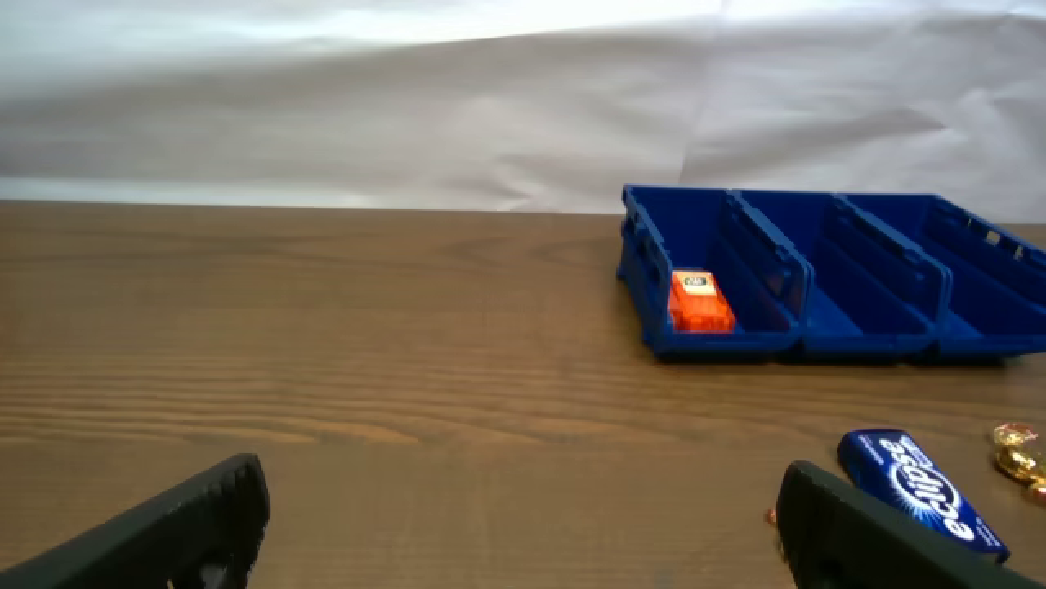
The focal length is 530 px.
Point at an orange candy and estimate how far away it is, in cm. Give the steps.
Location: (697, 303)
Endpoints: (667, 301), (728, 301)
Size in pixels = 728 − 667 = 61 px
Actual size ≈ 4.6 cm
Depth = focal length × actual size ÷ size in pixels = 530 × 4.6 ÷ 61 = 40.0 cm
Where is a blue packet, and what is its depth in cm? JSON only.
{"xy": [920, 490], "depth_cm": 27.1}
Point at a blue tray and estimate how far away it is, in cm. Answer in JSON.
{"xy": [865, 341], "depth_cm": 37.8}
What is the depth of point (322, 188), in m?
0.610
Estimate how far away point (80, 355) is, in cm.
38.3
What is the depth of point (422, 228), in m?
0.588
